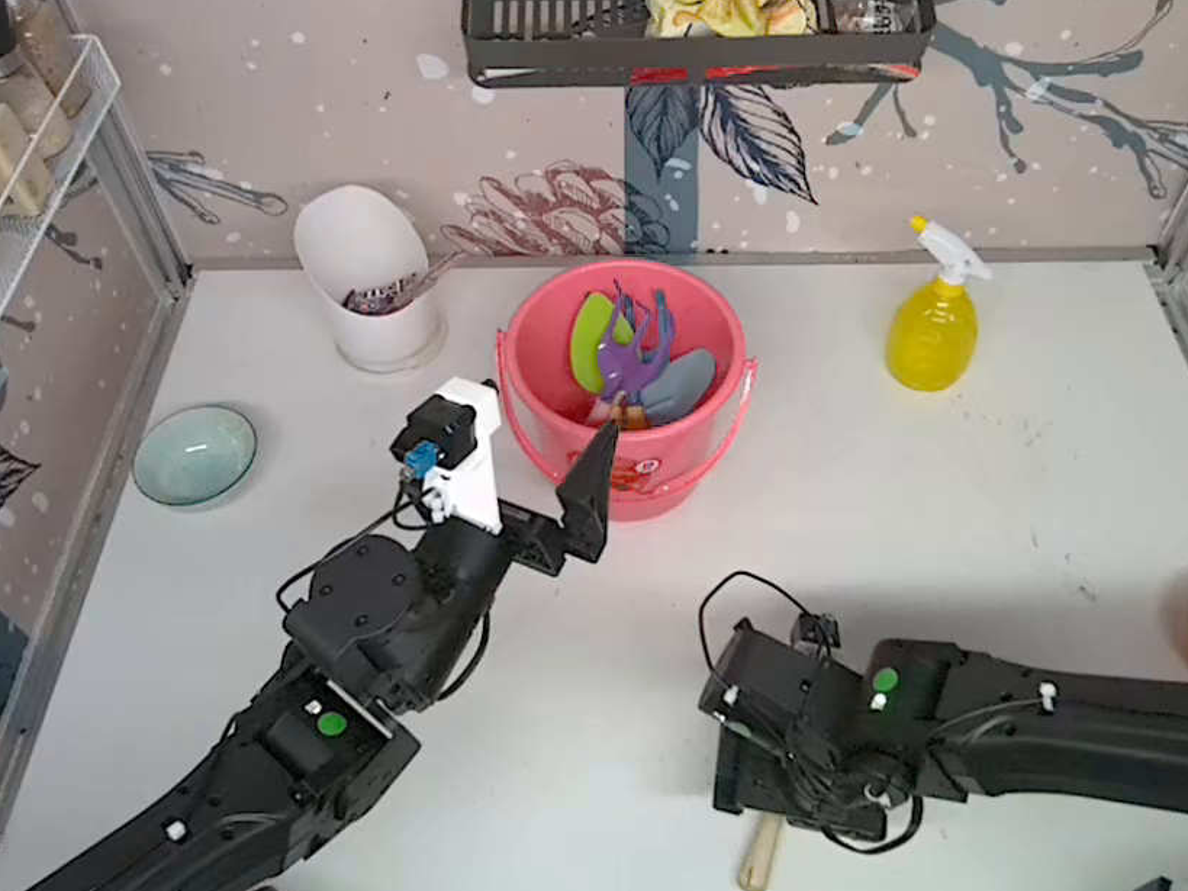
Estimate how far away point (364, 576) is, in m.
0.549
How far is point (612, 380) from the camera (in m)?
0.988
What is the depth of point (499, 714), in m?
0.908
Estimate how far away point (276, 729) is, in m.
0.573
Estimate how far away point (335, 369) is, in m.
1.127
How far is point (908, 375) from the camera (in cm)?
112.6
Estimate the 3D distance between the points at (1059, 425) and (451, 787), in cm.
68.8
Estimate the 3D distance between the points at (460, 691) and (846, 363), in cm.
60.8
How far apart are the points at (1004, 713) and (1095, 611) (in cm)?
47.9
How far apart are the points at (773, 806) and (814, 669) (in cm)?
13.8
